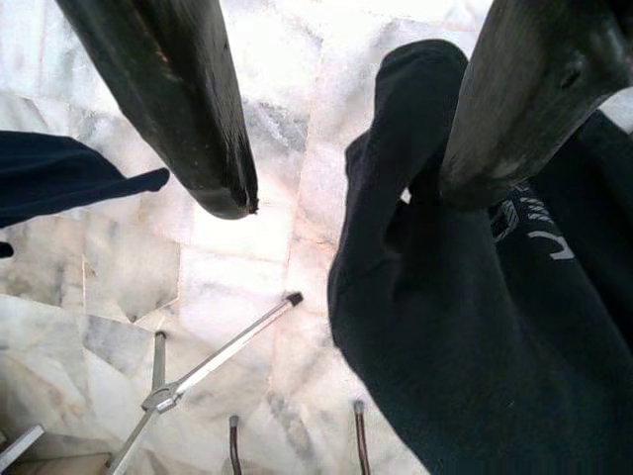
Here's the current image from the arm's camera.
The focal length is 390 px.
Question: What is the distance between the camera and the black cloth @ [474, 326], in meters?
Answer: Depth: 0.092 m.

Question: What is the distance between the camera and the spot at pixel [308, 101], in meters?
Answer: Depth: 0.810 m.

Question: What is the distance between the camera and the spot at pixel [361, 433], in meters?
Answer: Depth: 1.000 m.

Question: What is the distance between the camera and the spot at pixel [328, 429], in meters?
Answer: Depth: 1.112 m.

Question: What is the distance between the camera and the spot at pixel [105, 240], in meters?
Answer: Depth: 1.068 m.

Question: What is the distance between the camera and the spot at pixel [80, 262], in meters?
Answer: Depth: 1.121 m.

